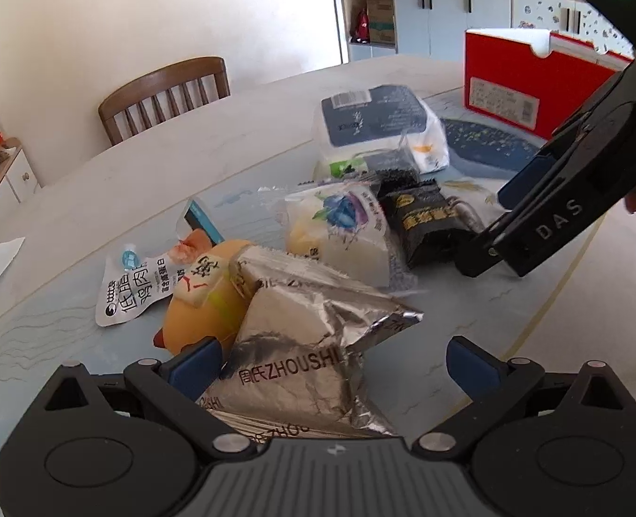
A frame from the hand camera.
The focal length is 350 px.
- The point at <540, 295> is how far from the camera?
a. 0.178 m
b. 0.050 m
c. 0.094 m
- a
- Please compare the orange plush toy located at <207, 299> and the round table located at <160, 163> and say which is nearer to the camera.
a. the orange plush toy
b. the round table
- a
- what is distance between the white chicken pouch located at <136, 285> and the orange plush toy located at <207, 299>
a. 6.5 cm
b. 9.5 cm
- b
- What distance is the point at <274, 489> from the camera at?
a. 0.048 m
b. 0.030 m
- a
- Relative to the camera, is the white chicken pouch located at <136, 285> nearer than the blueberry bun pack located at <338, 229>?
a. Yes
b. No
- b
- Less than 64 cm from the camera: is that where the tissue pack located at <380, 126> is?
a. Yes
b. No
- a
